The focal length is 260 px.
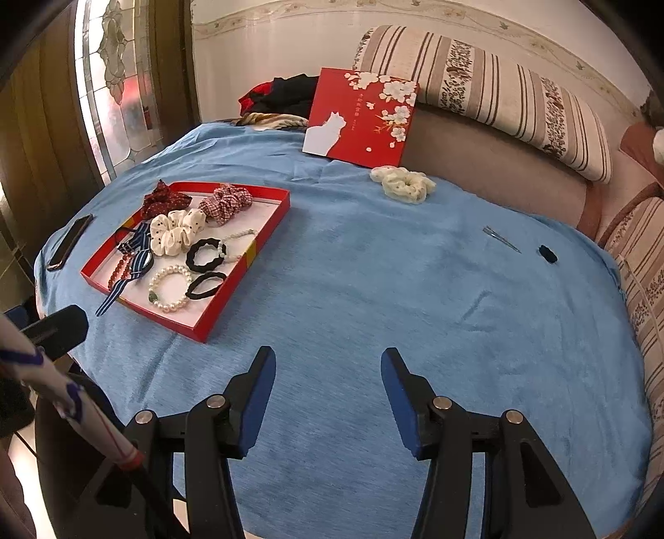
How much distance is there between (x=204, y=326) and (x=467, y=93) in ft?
2.196

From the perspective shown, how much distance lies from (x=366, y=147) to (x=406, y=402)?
1.834 ft

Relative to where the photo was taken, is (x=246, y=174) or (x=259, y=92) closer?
(x=246, y=174)

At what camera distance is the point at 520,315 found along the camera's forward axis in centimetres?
28.0

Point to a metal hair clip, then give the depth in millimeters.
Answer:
(500, 239), 387 millimeters

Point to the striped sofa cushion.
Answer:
[490, 87]

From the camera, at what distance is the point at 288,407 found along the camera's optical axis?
0.671 feet

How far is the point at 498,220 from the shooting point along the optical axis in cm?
43.6

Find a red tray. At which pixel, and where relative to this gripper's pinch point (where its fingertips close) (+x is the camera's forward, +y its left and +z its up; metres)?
(253,249), offset (0.177, 0.093, 0.083)

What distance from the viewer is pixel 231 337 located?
0.247 m

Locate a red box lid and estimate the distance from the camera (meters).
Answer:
[361,118], 0.479 meters

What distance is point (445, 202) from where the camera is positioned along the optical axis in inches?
17.96

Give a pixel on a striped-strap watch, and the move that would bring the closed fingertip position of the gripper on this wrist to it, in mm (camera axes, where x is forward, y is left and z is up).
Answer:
(139, 261), offset (152, 261, 71)

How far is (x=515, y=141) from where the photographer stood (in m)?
0.419

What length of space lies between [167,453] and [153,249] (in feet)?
1.065

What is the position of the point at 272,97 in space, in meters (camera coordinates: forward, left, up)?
(0.699, 0.194, 0.663)

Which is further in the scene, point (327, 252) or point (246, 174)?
point (246, 174)

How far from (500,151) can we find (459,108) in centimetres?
14.6

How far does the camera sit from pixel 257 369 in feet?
0.318

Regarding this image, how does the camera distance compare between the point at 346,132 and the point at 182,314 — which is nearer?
the point at 182,314

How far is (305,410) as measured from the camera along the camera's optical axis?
0.668 ft

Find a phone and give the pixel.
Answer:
[71,241]

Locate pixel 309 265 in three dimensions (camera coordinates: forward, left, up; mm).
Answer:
(320, 23, 26)
